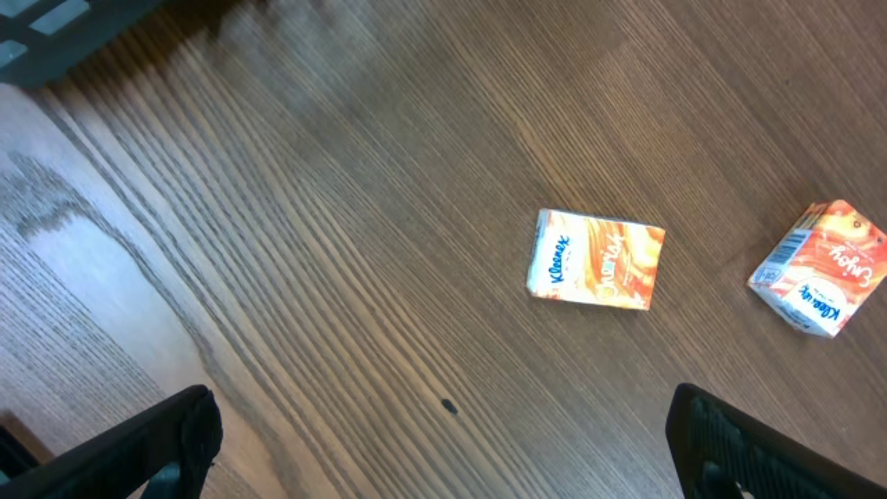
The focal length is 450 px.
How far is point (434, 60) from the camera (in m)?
0.279
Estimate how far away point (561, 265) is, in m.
0.263
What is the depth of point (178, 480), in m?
0.083
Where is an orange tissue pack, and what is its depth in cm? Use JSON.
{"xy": [596, 254], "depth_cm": 26.3}
